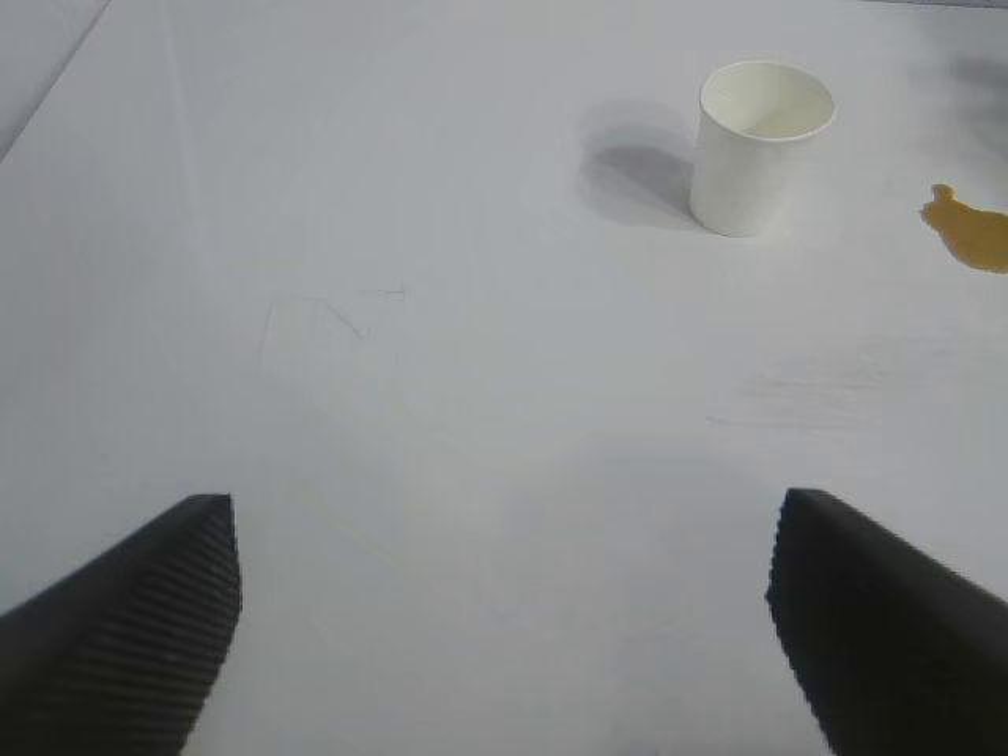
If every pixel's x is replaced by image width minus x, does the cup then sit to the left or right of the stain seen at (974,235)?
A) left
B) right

B) right

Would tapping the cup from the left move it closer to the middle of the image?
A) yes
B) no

B) no

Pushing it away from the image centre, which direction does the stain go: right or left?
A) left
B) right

B) right

